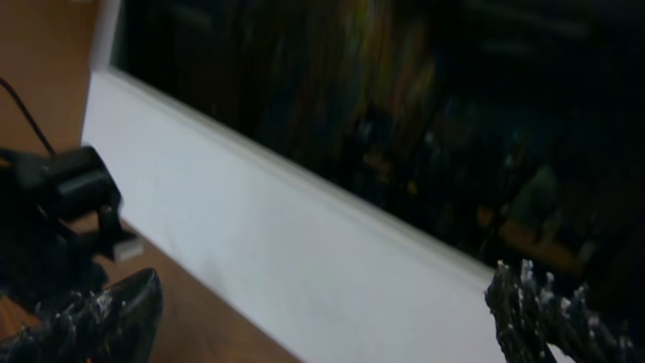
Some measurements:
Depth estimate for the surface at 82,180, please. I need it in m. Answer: 0.33
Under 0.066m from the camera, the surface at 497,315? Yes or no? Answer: No.
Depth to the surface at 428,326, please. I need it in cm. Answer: 61
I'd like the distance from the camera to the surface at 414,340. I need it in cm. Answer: 62
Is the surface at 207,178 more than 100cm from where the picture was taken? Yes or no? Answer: No.
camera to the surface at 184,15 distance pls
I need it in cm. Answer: 96
